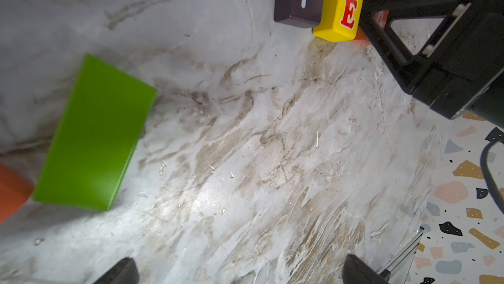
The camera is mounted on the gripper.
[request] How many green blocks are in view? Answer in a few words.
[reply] One green block.
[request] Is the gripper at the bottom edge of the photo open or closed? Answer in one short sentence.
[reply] The gripper is open.
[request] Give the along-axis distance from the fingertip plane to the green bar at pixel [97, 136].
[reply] Approx. 0.019 metres.
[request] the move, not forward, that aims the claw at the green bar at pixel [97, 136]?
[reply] Left 0.061 metres; up 0.052 metres.
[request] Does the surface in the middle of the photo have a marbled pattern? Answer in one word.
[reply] Yes
